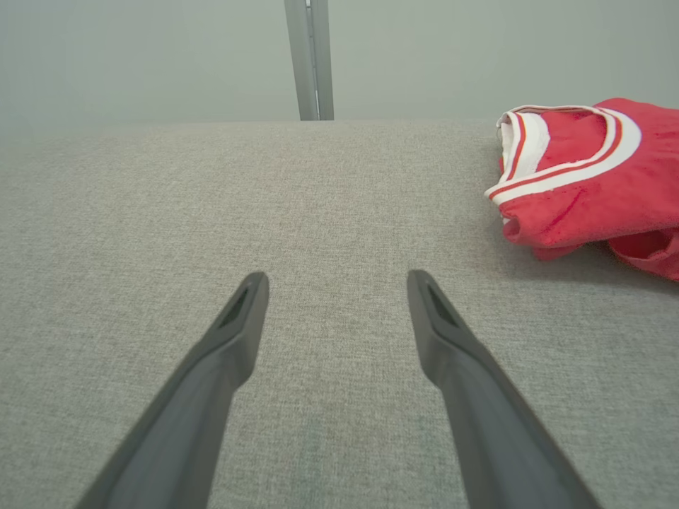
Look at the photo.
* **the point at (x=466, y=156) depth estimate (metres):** 0.303
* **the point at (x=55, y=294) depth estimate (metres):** 0.207
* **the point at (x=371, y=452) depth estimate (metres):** 0.144
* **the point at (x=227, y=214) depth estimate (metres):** 0.254
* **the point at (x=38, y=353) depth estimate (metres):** 0.180
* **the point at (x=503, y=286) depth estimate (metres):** 0.197
